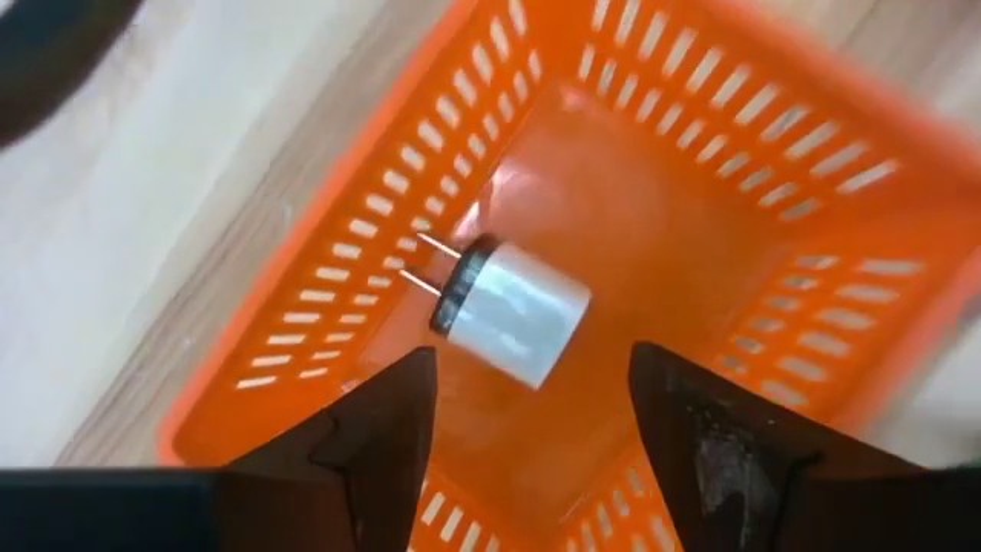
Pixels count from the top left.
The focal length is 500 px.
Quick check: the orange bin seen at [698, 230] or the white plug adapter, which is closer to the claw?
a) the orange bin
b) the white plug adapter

b

